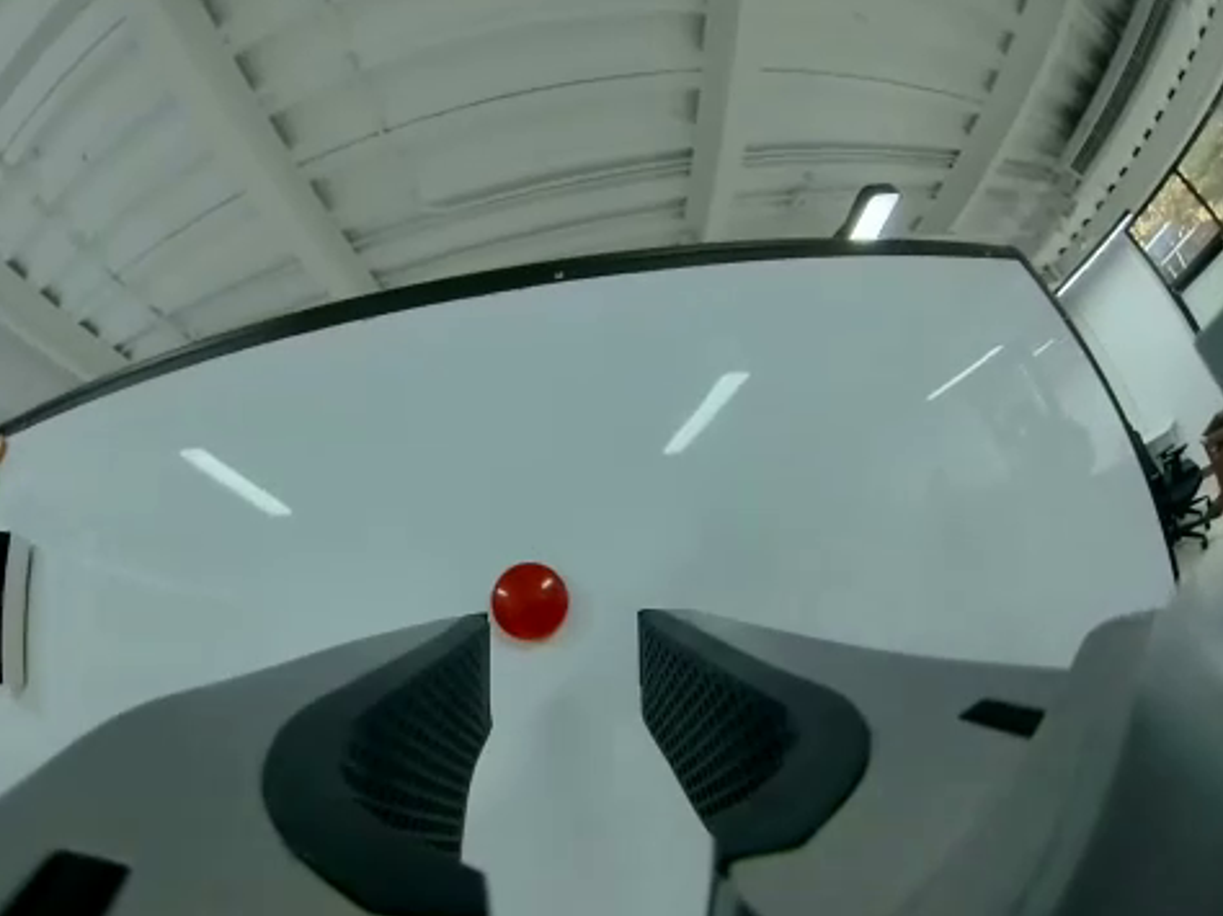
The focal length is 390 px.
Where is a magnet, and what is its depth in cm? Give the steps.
Pixel: (530, 599)
Endpoints: (530, 563), (530, 641)
Apparent span = 641 − 563 = 78 px
Physical span ≈ 3.0 cm
Distance from the camera = focal length × physical span ÷ apparent span = 390 × 3.0 ÷ 78 = 15.0 cm
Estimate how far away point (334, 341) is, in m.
0.209
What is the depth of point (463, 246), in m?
1.587
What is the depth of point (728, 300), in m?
0.222
